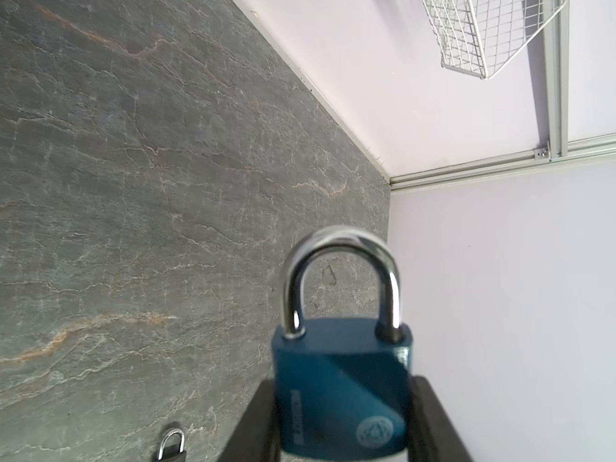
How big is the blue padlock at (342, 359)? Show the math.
Real size ≈ 5.7 cm
Edge pixels: (342, 226), (342, 461)
Size in the image = 461 - 226 = 235 px
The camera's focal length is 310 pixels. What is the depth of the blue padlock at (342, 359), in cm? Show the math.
Distance = focal length · real size / size in the image = 310 · 5.7 / 235 = 7.5 cm
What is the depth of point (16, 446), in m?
0.23
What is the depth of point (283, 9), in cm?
49.0
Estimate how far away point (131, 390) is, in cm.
29.6
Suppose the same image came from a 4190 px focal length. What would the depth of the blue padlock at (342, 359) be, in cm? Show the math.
Distance = focal length · real size / size in the image = 4190 · 5.7 / 235 = 101.6 cm
